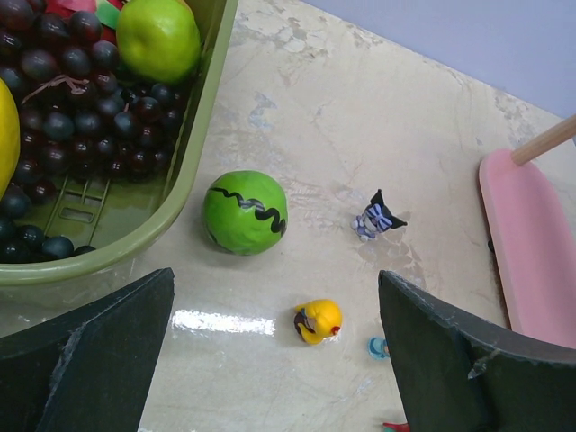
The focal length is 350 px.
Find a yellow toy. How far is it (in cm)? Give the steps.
Pixel: (319, 317)
Endpoints: (312, 301), (324, 337)
Apparent span = sqrt((324 - 312)^2 + (337 - 301)^2) = 38 px
Real span ≈ 3.4 cm
Distance from the camera = focal length * real span / apparent span = 350 * 3.4 / 38 = 31.3 cm
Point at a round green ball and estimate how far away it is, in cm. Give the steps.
Pixel: (245, 207)
Endpoints: (202, 213), (287, 213)
Apparent span = 287 - 202 = 85 px
Real span ≈ 7.6 cm
Distance from the camera = focal length * real span / apparent span = 350 * 7.6 / 85 = 31.3 cm
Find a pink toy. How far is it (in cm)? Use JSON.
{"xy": [535, 247], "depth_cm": 53.0}
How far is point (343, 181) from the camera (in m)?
0.463
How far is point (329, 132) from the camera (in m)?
0.489
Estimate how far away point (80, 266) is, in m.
0.152
